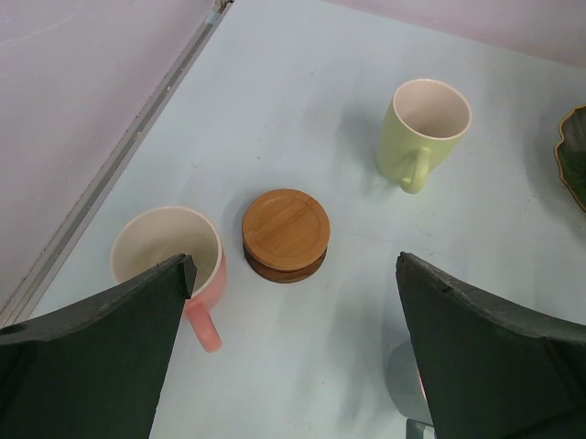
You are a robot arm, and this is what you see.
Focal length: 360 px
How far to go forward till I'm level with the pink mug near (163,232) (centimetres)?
10.6 cm.
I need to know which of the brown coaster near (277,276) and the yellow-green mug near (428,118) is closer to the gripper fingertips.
The brown coaster.
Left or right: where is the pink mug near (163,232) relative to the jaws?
Left.
